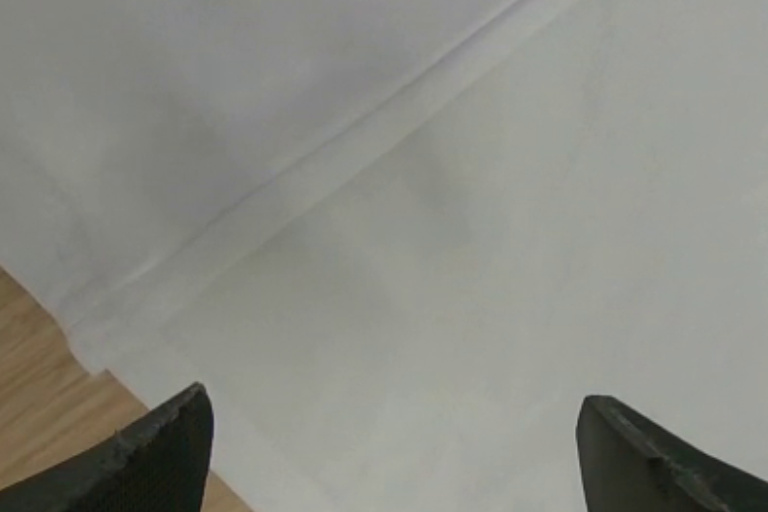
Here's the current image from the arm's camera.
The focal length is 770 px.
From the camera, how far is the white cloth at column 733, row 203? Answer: Around 21.7 cm
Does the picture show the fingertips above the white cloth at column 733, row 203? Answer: No
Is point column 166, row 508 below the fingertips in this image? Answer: Yes
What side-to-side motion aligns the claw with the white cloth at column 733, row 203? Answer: Right: 9.4 cm
